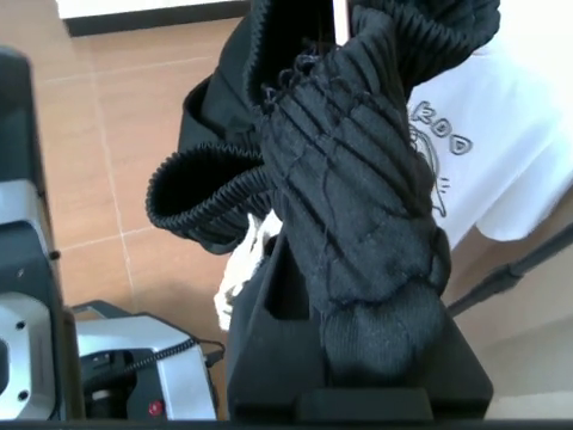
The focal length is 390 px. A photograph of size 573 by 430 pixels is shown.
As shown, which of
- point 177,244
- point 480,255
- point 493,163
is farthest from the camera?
point 177,244

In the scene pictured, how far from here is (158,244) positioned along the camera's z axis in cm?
134.7

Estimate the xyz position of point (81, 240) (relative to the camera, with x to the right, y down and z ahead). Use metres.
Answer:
(-0.691, 0.087, 1.326)

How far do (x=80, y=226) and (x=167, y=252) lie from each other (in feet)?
1.034

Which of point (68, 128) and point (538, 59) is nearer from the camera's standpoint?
point (538, 59)

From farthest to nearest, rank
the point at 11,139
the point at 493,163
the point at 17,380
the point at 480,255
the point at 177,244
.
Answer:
the point at 177,244
the point at 480,255
the point at 493,163
the point at 11,139
the point at 17,380

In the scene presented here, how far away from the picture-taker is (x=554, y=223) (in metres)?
0.651

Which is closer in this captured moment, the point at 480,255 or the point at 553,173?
the point at 553,173

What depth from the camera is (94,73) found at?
5.539 feet

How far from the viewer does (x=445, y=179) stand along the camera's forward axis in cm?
63.2

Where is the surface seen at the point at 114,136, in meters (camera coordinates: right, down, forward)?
(-0.678, -0.308, 1.540)

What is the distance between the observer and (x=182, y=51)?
182.6cm

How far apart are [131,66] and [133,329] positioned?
4.130 feet

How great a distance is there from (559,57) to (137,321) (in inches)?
39.23

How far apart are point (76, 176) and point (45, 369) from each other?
4.125 feet

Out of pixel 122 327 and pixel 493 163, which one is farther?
pixel 122 327

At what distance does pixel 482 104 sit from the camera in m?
0.569

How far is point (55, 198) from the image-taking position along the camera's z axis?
138.2 centimetres

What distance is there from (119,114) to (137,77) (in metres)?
0.224

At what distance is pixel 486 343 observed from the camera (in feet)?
3.302

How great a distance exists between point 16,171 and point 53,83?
1.475 metres

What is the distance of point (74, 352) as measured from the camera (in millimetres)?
438

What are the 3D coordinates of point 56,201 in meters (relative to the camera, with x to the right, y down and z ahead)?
(-0.804, -0.048, 1.377)
